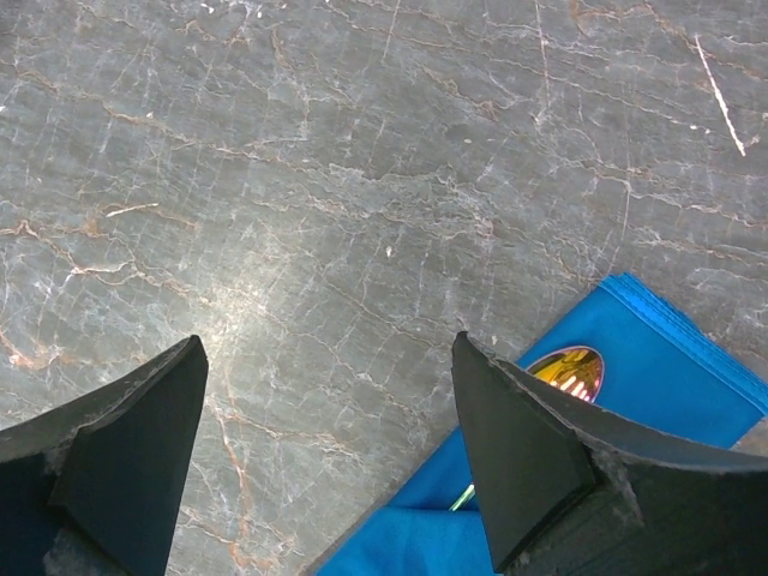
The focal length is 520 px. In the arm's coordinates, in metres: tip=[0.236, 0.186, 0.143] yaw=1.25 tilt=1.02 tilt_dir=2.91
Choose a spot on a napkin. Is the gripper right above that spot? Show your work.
Napkin: pixel (677, 384)
Going straight down, the gripper lands at: (367, 350)
Offset right in the image ≈ 0.145 m
Offset up in the image ≈ -0.016 m
Image right, in the arm's axes = (cos(yaw), sin(yaw)) = (cos(1.25), sin(1.25)) = (0.315, 0.949)
Image up, in the arm's axes = (-sin(yaw), cos(yaw)) = (-0.949, 0.315)
Move = offset right × image right + offset up × image up = 0.145 × (0.315, 0.949) + (-0.016) × (-0.949, 0.315) = (0.061, 0.133) m
New position = tip + move = (0.236, 0.186) + (0.061, 0.133) = (0.297, 0.319) m
Distance to move = √(0.061² + 0.133²) = 0.146 m
Lined up (within 0.02 m)? 0.146 ≥ 0.02, so no
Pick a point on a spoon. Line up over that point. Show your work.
Spoon: pixel (570, 369)
Going straight down, the gripper lands at: (367, 350)
Offset right in the image ≈ 0.098 m
Offset up in the image ≈ -0.009 m
Image right, in the arm's axes = (cos(yaw), sin(yaw)) = (cos(1.25), sin(1.25)) = (0.315, 0.949)
Image up, in the arm's axes = (-sin(yaw), cos(yaw)) = (-0.949, 0.315)
Move = offset right × image right + offset up × image up = 0.098 × (0.315, 0.949) + (-0.009) × (-0.949, 0.315) = (0.039, 0.090) m
New position = tip + move = (0.236, 0.186) + (0.039, 0.090) = (0.275, 0.276) m
Distance to move = √(0.039² + 0.090²) = 0.098 m
Lined up to begin with (within 0.02 m)? 0.098 ≥ 0.02, so no
